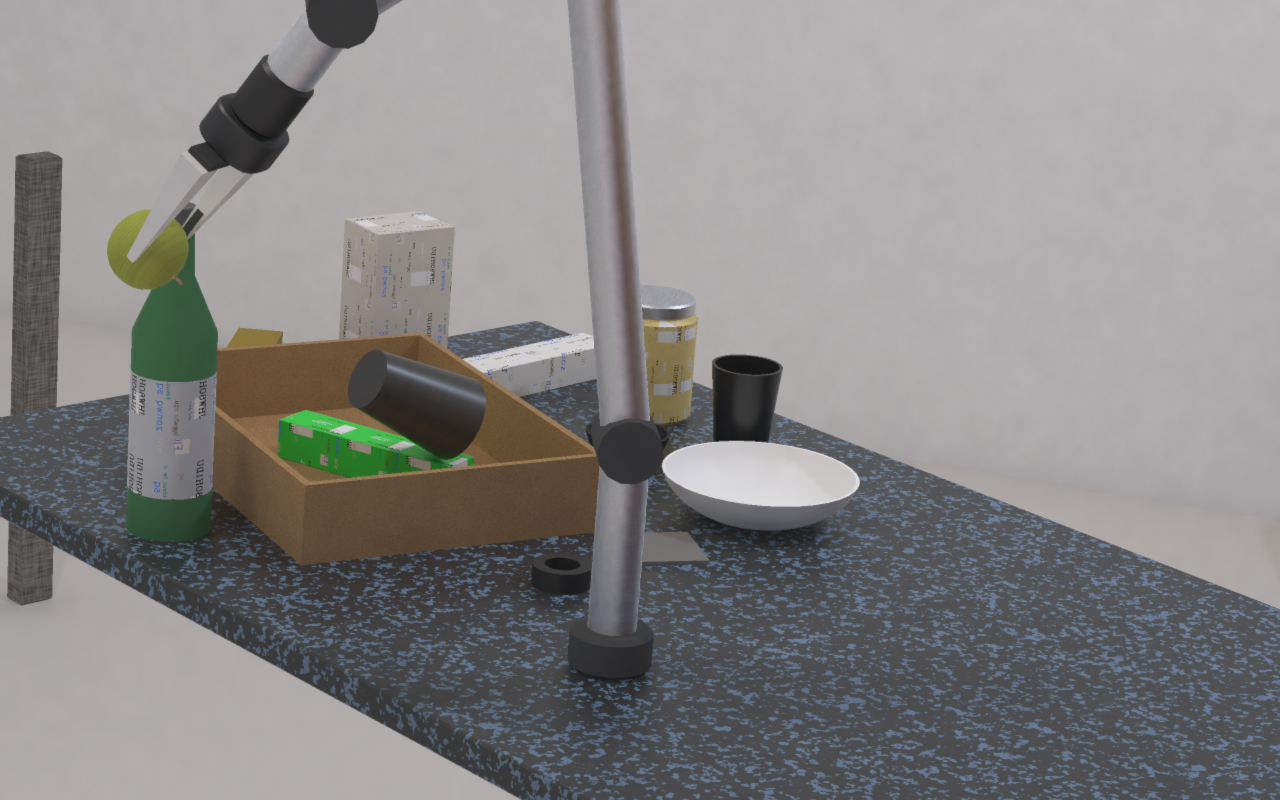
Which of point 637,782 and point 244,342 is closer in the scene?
point 637,782

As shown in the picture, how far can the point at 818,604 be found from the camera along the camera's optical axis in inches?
114.47

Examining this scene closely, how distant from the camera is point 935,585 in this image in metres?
2.98

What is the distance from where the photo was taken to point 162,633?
5.05 meters

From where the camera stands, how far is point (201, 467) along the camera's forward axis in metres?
2.93

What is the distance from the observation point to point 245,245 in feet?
21.11

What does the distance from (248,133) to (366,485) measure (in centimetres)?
50.3

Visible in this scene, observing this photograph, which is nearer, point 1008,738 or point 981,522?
point 1008,738

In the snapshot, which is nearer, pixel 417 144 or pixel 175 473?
pixel 175 473

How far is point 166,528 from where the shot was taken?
9.612 feet

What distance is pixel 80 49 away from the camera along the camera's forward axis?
6425 millimetres

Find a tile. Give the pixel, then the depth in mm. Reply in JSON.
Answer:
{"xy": [671, 549], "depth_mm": 3003}

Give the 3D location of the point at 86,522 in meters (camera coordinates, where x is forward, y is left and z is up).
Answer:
(2.965, 0.501, -0.111)

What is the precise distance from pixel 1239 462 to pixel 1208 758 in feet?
11.12

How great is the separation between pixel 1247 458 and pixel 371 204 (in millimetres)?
1735

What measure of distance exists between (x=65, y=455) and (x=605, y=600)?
69.0 cm

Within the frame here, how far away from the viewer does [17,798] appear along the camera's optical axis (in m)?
4.45

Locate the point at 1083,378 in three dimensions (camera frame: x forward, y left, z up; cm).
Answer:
(601.2, -81.3, 3.9)
